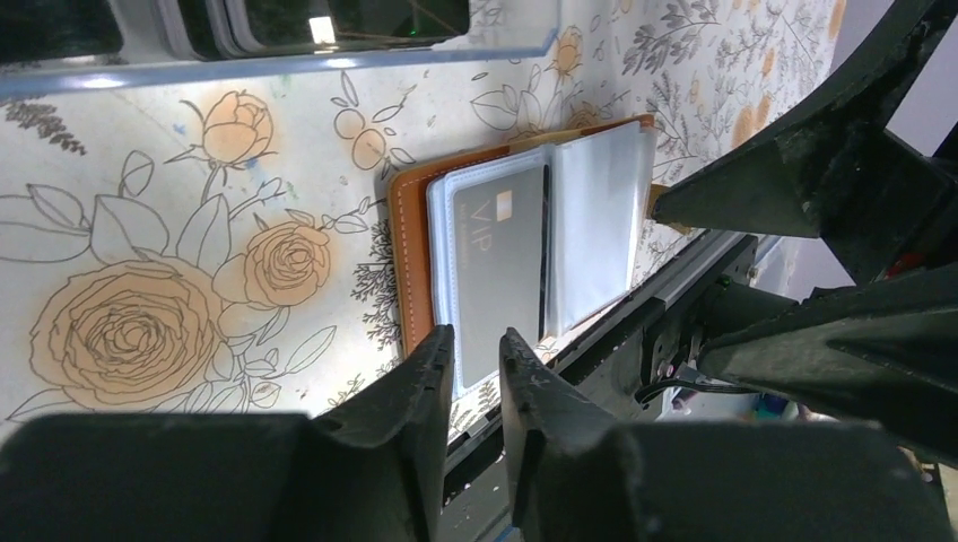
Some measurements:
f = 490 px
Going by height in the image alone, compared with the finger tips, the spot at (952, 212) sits higher.
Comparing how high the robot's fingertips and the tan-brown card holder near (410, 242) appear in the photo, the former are lower.
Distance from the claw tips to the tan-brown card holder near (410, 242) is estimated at 1.6in.
